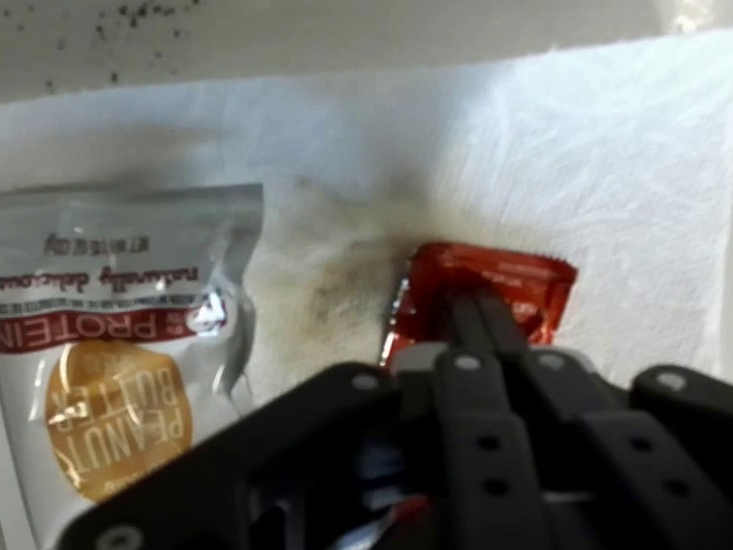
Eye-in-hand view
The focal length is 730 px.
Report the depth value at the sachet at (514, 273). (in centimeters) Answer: 16.7
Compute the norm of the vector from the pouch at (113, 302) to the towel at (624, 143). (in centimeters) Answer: 11.2
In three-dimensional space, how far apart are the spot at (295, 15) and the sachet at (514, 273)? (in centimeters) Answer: 7.4
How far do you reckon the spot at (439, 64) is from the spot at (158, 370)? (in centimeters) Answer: 9.1
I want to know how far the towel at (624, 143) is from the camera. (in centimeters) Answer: 15.5
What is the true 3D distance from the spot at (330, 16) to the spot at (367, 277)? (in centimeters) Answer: 5.7
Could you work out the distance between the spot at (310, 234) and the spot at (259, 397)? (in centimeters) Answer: 4.1
